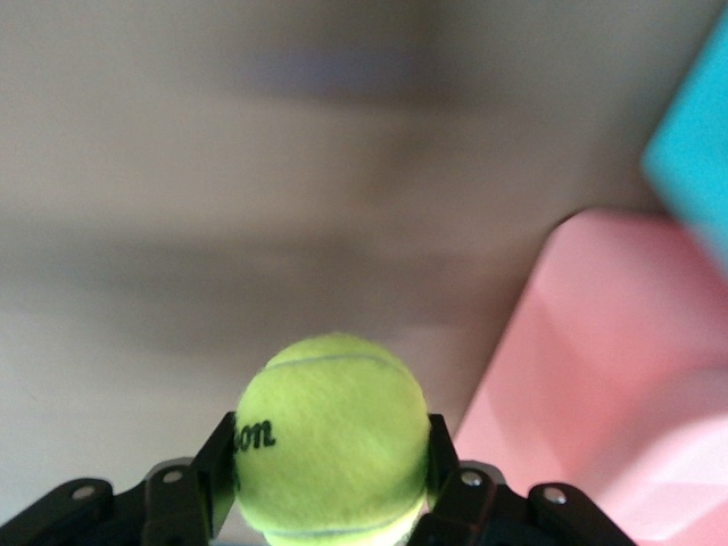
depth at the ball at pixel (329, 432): 121 mm
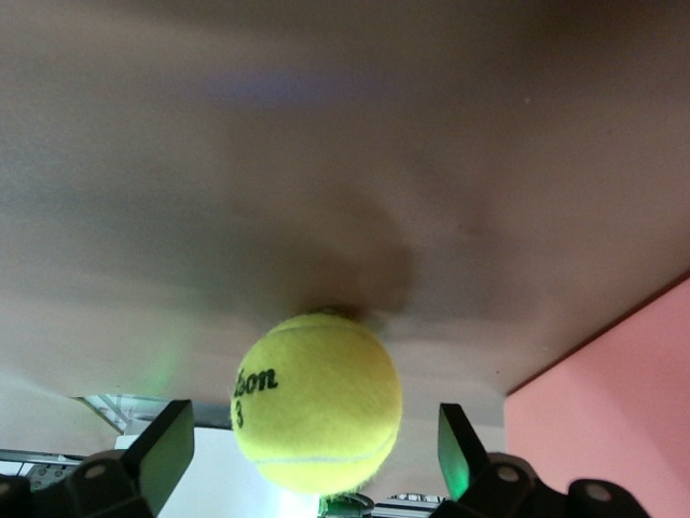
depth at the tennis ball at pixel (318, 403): 135 mm
